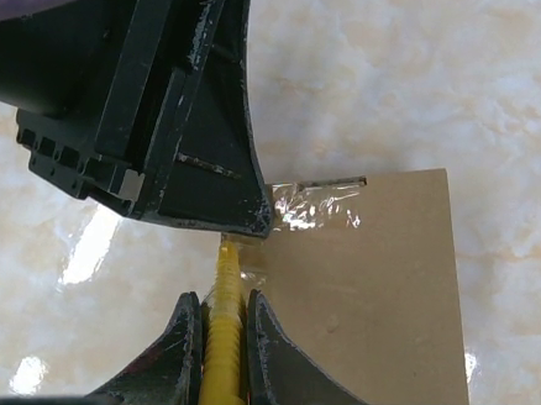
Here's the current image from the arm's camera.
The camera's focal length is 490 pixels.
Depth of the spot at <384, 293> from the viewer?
~0.211m

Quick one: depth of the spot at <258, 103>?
~0.296m

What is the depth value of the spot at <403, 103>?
~0.288m

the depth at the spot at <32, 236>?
~0.297m

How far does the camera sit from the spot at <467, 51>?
~0.289m

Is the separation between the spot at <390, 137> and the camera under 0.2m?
no

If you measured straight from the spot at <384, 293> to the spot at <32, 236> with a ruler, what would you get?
~0.218m

